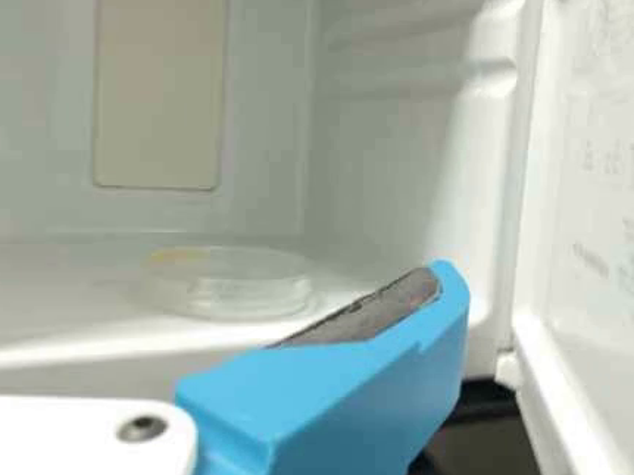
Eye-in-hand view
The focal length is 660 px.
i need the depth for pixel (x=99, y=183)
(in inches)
20.5 in

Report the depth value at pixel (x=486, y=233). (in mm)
368 mm

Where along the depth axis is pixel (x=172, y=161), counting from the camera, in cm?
53.3 cm

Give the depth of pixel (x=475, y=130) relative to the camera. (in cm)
37.5 cm

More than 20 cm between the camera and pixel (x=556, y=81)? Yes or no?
yes

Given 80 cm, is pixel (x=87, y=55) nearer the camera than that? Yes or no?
yes

